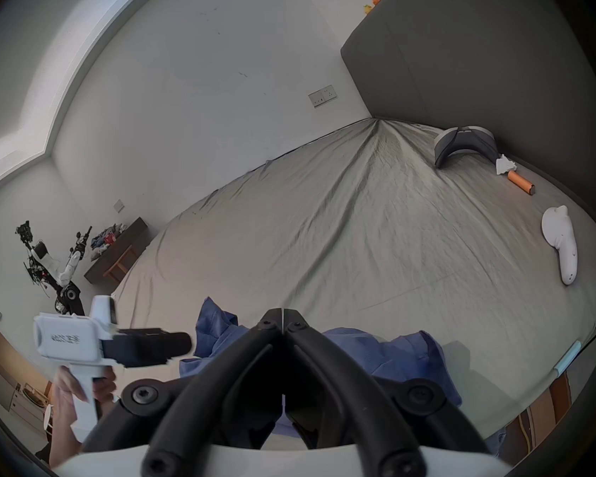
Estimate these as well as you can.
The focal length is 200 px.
The point at (449, 138) is at a depth of 0.32 metres.
When the point at (211, 91) and the point at (346, 187) are compared by distance to the camera, the closer is the point at (346, 187).
The point at (221, 398) has a depth from the camera of 0.04 metres.
The point at (449, 138) lies at a distance from the point at (211, 91) of about 1.42 metres.
The estimated depth of the point at (401, 268) from the camera is 0.28 metres.
